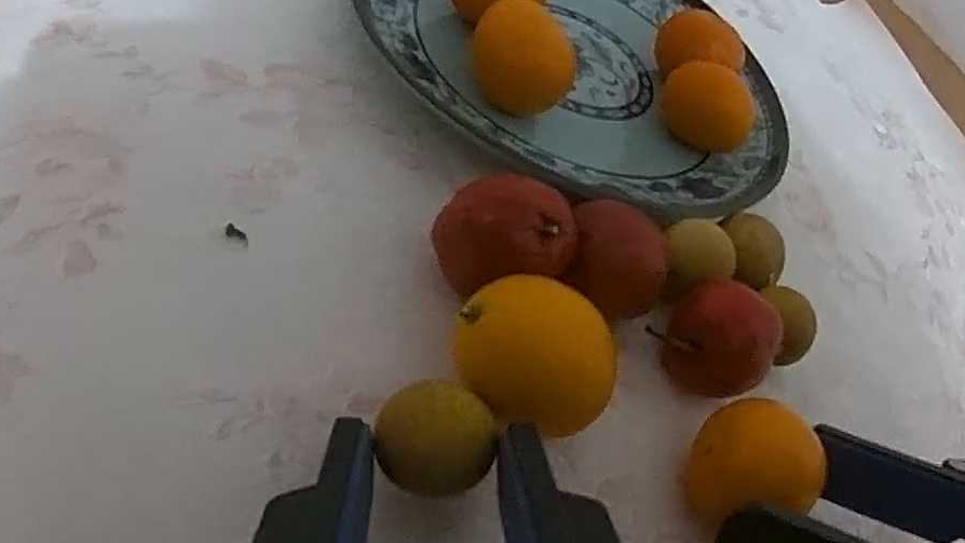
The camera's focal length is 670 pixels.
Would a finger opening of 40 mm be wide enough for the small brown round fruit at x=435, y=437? yes
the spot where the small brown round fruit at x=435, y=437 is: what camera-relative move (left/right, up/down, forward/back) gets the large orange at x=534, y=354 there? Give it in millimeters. 19 mm left, 15 mm down, 7 mm back
